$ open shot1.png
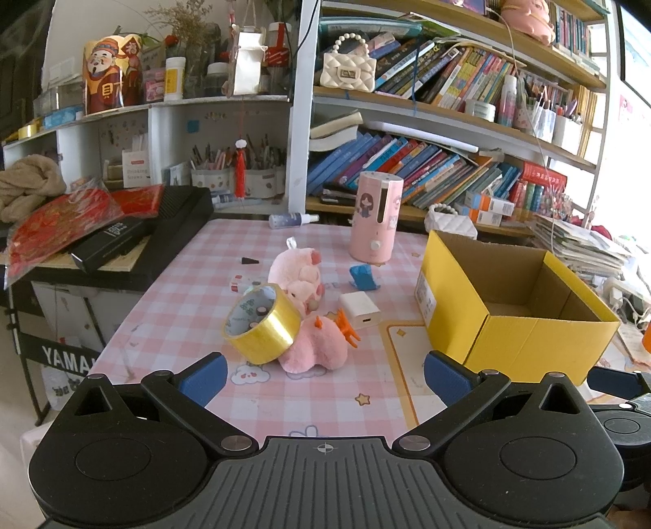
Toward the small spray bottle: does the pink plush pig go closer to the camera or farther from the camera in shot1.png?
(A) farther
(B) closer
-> A
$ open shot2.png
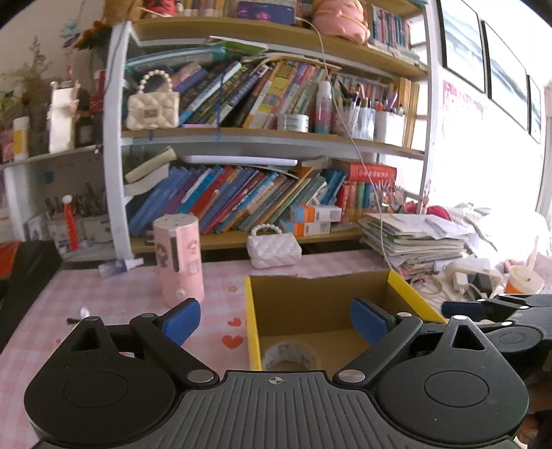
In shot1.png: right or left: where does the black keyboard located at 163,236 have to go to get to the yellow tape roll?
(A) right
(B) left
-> A
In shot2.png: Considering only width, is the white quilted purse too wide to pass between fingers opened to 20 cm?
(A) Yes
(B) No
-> B
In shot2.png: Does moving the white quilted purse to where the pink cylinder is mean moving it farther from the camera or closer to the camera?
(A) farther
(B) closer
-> B
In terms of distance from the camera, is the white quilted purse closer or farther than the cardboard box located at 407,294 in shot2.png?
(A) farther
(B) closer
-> A
